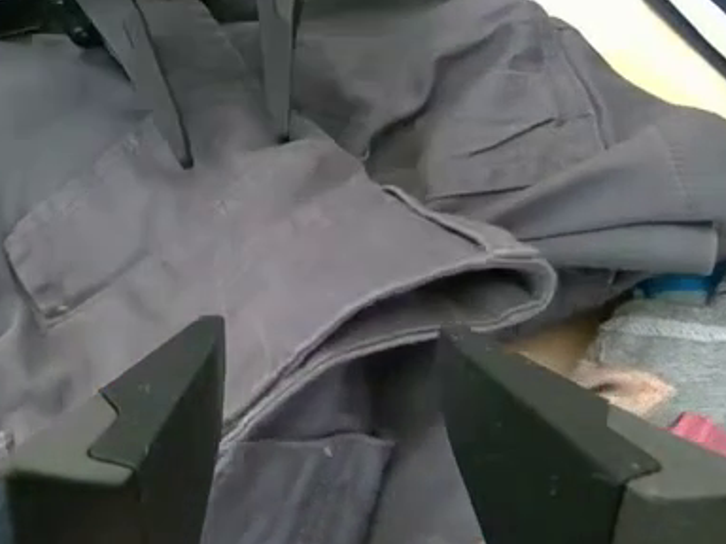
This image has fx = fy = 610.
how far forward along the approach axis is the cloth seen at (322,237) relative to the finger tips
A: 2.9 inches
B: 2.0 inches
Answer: B
